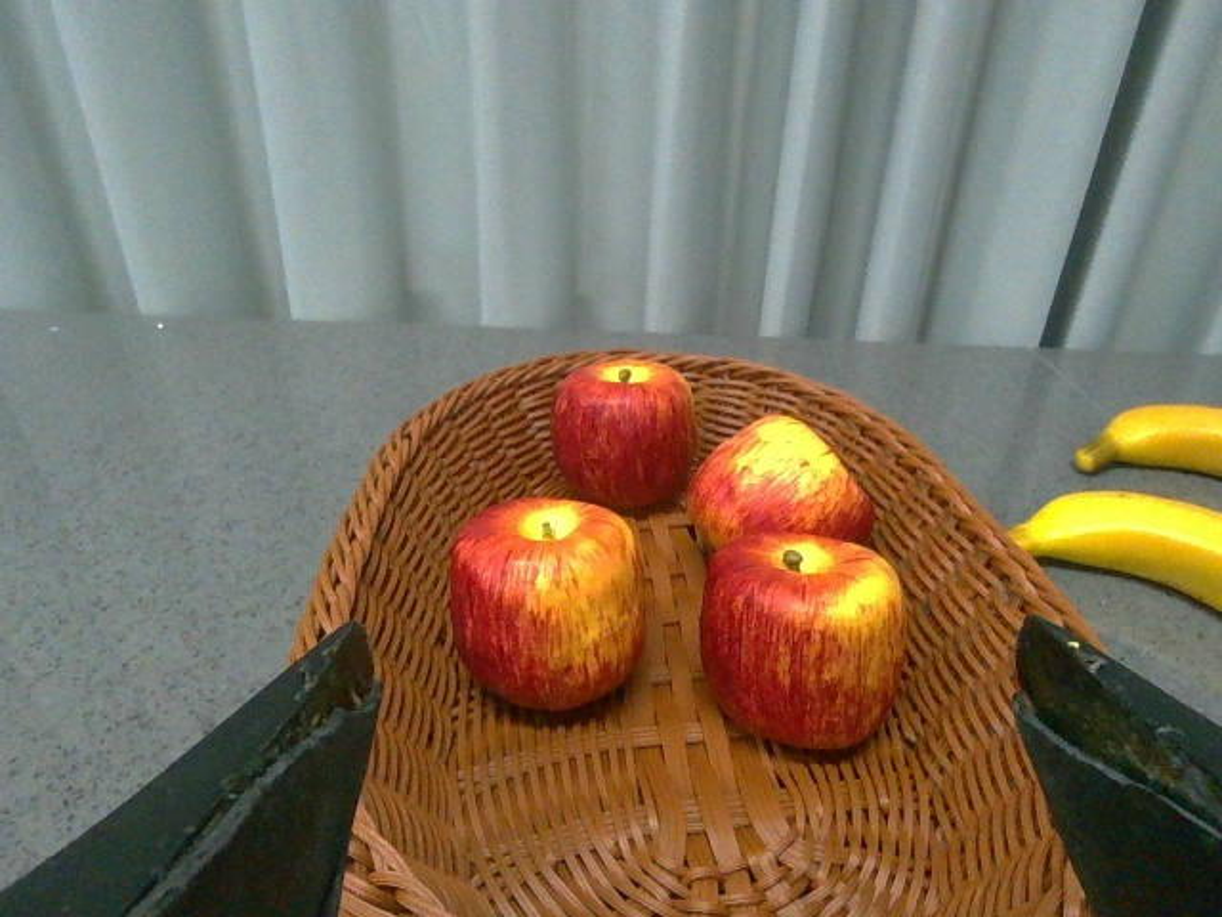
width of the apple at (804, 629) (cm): 6.4
